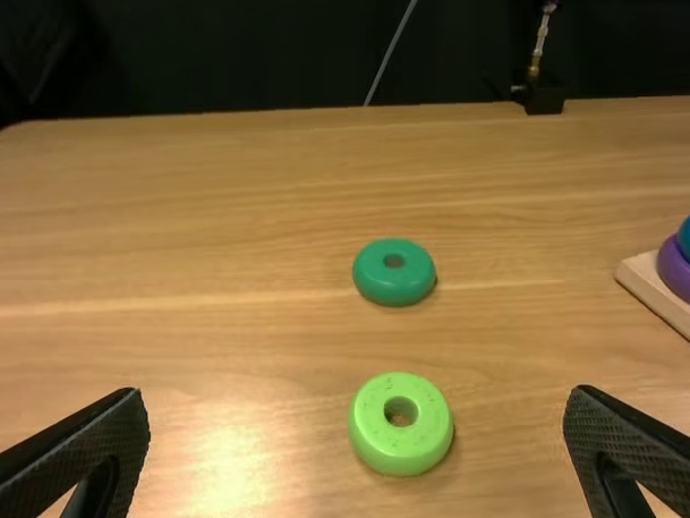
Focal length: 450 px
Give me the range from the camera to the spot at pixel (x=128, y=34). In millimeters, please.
approx. 582 millimeters
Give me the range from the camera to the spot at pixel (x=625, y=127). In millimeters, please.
approx. 523 millimeters
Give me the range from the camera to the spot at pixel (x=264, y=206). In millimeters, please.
approx. 403 millimeters
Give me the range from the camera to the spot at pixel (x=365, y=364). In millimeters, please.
approx. 265 millimeters
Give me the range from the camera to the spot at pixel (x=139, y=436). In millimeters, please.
approx. 79 millimeters
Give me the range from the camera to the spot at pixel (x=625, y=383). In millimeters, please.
approx. 248 millimeters
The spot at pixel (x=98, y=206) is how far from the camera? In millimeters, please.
approx. 413 millimeters
